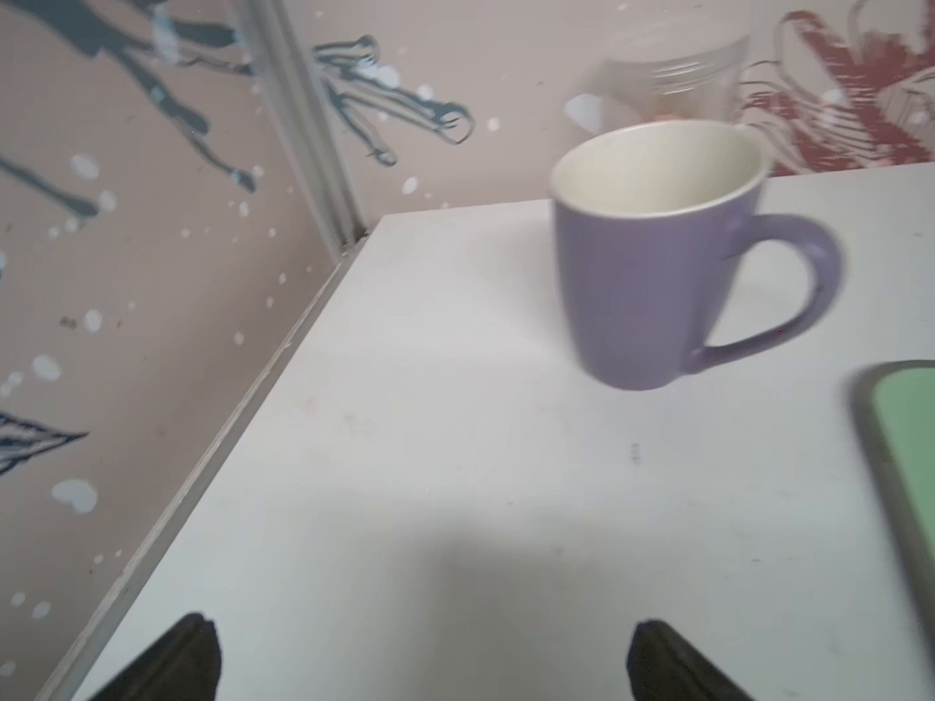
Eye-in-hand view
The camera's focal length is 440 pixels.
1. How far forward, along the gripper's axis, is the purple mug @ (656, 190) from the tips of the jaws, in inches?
6.9 in.
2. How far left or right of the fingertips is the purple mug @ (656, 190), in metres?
0.112 m right.
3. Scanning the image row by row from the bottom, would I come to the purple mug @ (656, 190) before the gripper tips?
No.
